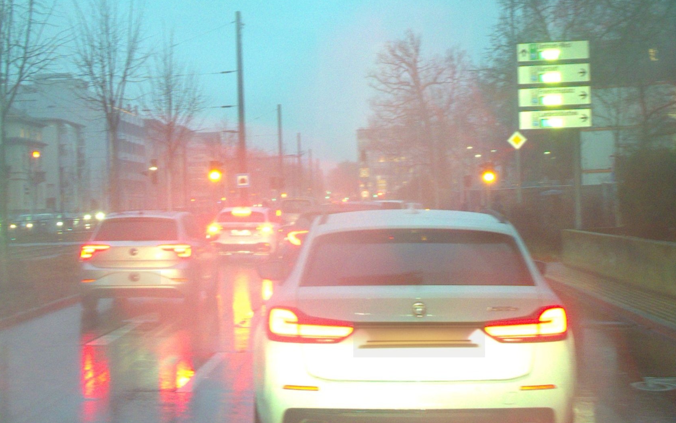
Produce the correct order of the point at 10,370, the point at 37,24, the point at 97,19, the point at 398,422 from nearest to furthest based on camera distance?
1. the point at 398,422
2. the point at 10,370
3. the point at 37,24
4. the point at 97,19

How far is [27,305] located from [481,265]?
13.2 m

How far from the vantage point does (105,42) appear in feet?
109

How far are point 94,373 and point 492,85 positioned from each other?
18.0 m

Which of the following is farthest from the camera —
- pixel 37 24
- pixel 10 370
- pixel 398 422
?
pixel 37 24

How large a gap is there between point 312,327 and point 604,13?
28.4m

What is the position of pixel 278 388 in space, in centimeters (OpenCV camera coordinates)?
(-31, 92, 722)

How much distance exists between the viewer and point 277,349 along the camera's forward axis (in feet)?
23.9

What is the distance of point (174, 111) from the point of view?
43217 millimetres

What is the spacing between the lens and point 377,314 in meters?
7.14

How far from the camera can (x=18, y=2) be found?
922 inches

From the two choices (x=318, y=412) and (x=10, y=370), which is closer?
(x=318, y=412)

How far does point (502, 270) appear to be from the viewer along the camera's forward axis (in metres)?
7.19

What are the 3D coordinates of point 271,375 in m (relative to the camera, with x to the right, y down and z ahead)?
(-0.35, 0.85, 7.19)

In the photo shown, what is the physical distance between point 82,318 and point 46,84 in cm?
562

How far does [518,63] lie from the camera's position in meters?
34.6

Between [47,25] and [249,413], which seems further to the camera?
[47,25]

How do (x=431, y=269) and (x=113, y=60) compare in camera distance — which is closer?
(x=431, y=269)

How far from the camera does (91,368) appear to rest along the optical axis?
19071 millimetres

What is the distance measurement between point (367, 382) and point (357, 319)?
13.0 inches

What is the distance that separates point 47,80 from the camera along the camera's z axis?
22760 mm

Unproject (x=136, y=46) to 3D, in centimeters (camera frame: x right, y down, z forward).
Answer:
(-489, -398, 3337)

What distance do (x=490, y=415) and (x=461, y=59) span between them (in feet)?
92.3
